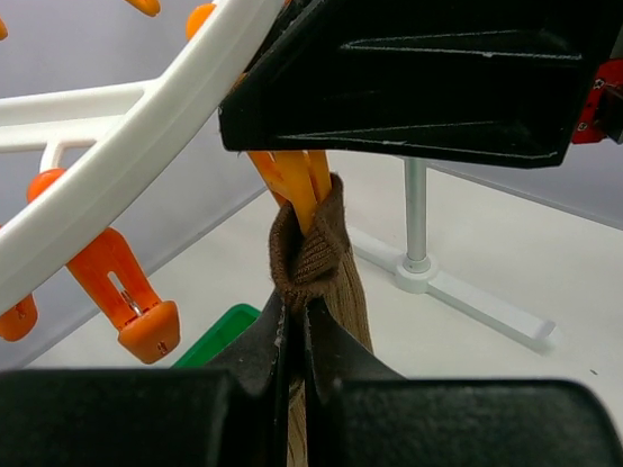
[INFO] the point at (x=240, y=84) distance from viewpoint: 104 millimeters
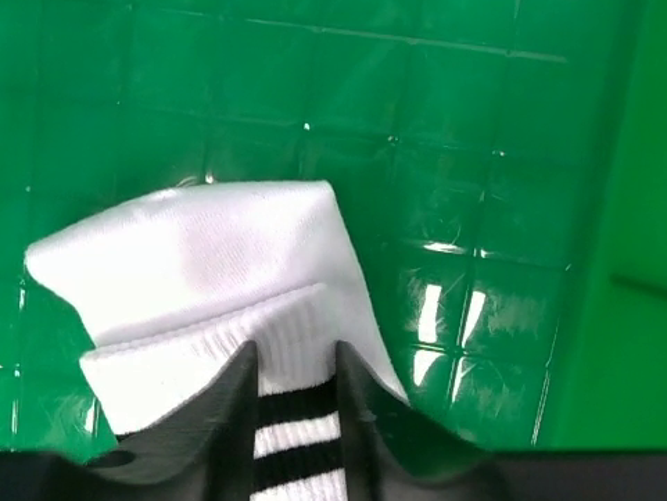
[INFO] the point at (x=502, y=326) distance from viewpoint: 153 millimeters
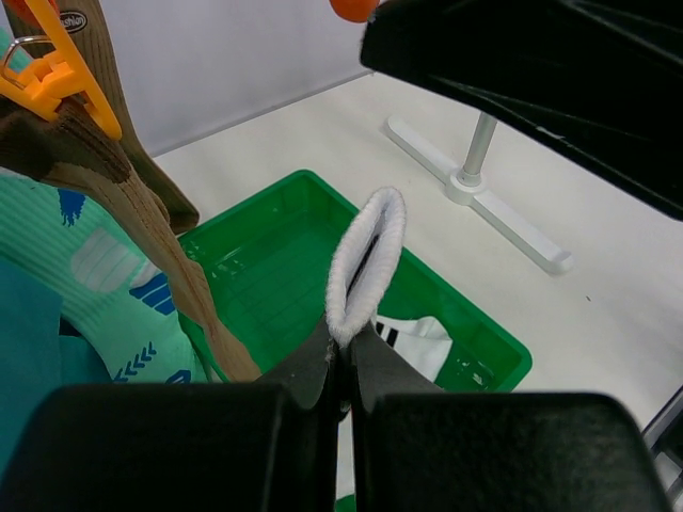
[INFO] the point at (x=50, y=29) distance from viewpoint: 103 millimeters
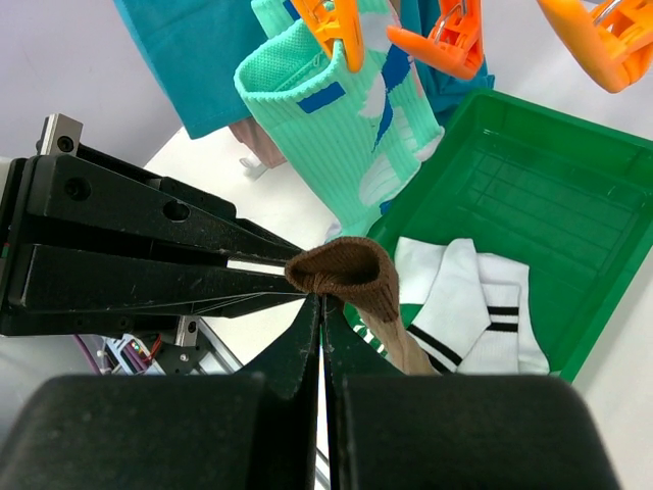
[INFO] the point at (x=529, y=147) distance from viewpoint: 507 millimeters
